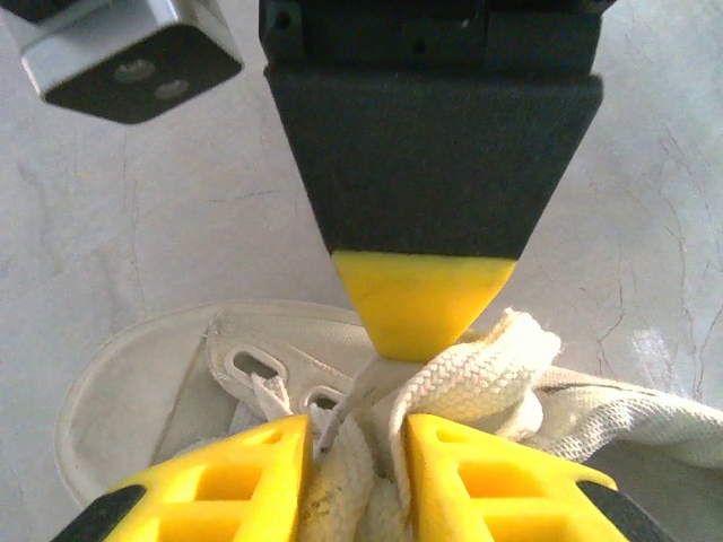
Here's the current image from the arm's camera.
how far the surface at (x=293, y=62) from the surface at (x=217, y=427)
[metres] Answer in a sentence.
The vector from the surface at (x=293, y=62) to the surface at (x=217, y=427) has a length of 0.113 metres.
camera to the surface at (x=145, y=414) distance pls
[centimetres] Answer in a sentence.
The range from the camera to the surface at (x=145, y=414) is 14.1 centimetres.
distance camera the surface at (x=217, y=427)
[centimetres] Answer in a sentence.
The z-distance from the camera to the surface at (x=217, y=427) is 14.2 centimetres.
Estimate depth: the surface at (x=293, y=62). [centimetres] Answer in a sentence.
In camera coordinates, the surface at (x=293, y=62) has a depth of 7.6 centimetres.
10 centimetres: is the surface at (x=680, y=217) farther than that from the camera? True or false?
true
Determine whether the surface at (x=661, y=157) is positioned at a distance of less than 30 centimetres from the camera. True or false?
true
